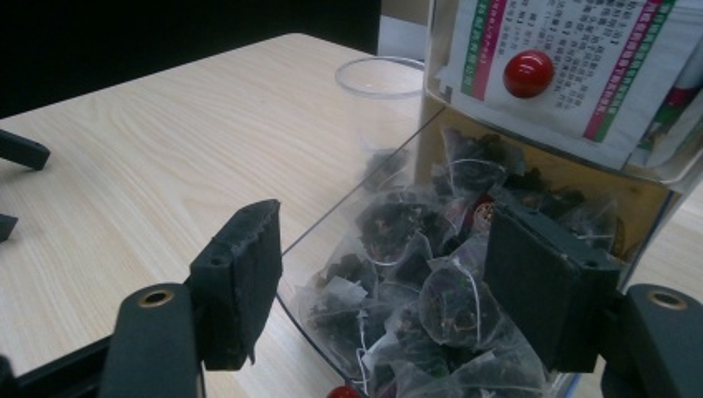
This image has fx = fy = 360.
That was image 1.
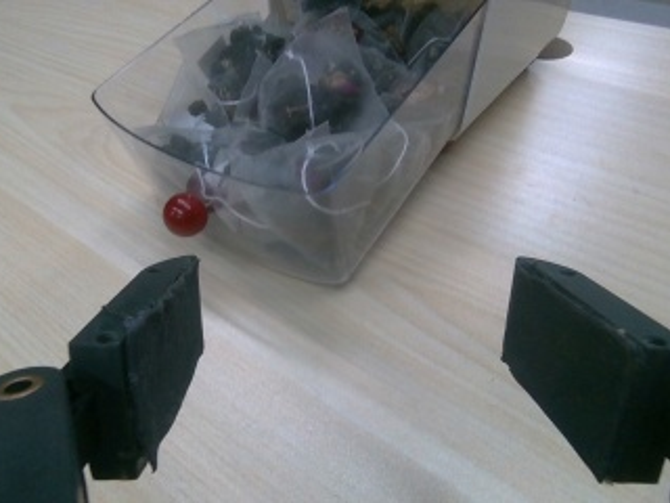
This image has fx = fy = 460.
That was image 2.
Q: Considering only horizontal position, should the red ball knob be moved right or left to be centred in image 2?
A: Right
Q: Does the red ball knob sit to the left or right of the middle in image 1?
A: Right
